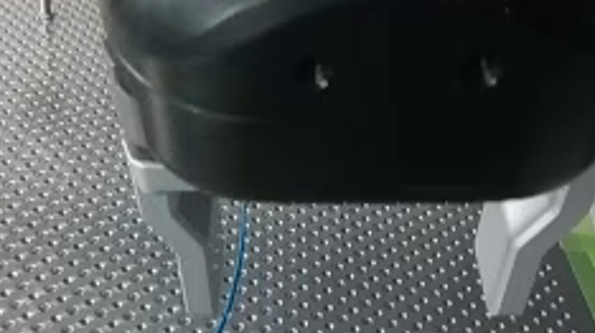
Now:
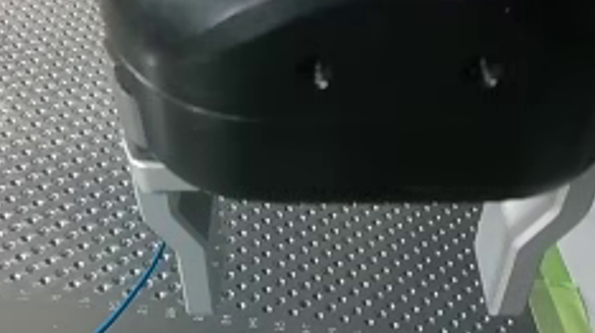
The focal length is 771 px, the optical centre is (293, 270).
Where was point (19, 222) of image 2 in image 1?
[82, 286]
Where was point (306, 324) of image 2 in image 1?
out of view
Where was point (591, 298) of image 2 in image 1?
out of view
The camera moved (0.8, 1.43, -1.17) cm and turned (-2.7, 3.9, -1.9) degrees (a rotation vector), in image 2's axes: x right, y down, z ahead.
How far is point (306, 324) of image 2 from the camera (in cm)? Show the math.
In image 1: out of view, so can't triangulate
Depth by eye ≈ 57.2 cm
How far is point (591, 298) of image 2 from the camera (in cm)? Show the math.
In image 1: out of view, so can't triangulate
Depth by eye ≈ 67.1 cm
